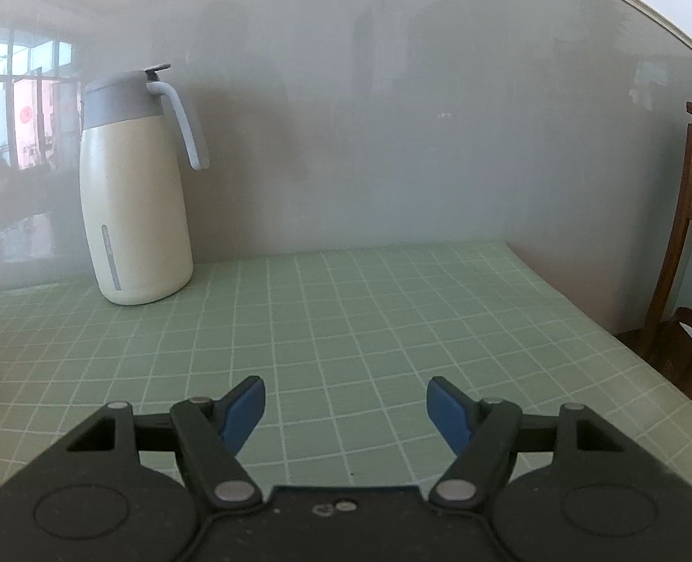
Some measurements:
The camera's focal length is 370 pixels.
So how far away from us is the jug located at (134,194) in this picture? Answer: about 34.7cm
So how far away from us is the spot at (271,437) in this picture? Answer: about 23.4cm
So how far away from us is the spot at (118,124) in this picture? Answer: about 31.8cm
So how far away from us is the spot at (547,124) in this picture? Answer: about 52.2cm
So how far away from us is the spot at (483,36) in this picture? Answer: about 44.9cm
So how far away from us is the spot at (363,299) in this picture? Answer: about 40.7cm
